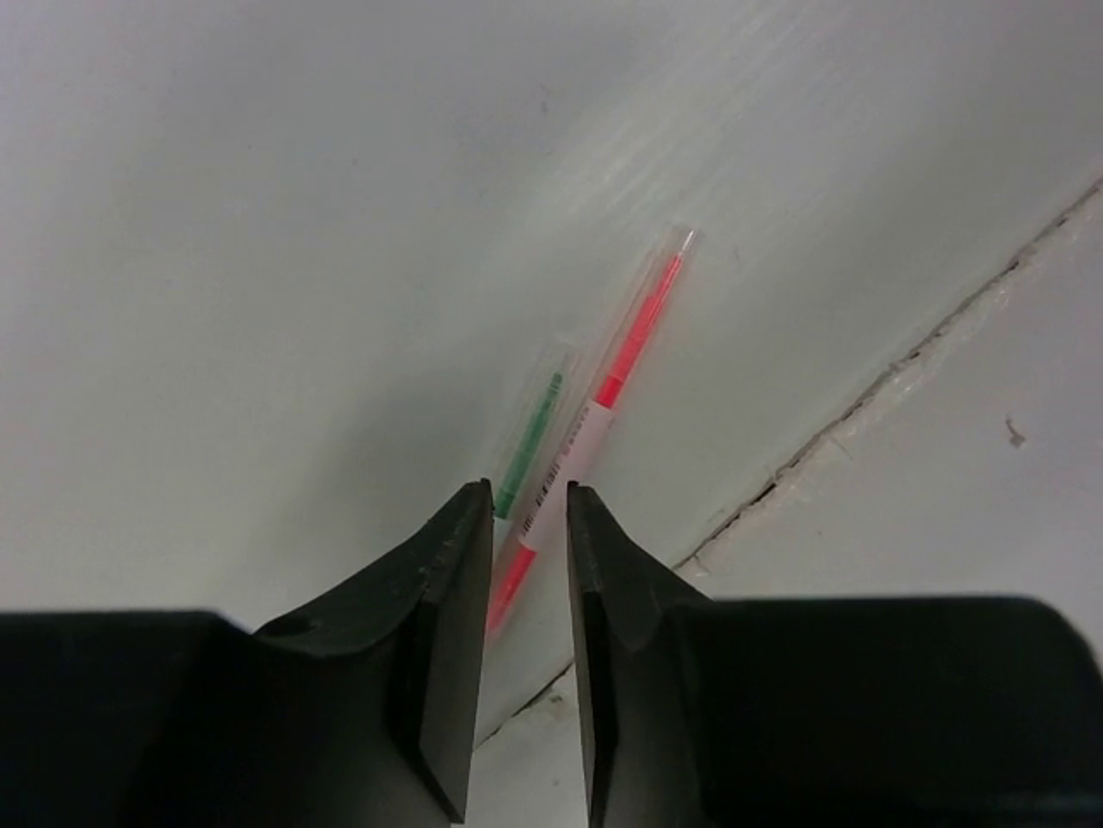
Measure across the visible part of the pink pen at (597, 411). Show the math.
Real size ~ 13.4 cm
Edge pixels: (489, 632), (687, 228)
Apparent size = sqrt((687 - 489)**2 + (632 - 228)**2) = 450 px
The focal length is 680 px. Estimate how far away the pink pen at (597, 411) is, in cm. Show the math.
Depth = focal length * real size / apparent size = 680 * 13.4 / 450 = 20.2 cm
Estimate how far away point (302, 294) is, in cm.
18.0
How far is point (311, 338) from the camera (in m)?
0.183
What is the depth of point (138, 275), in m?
0.175
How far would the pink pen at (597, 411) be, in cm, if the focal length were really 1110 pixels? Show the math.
Depth = focal length * real size / apparent size = 1110 * 13.4 / 450 = 33.1 cm
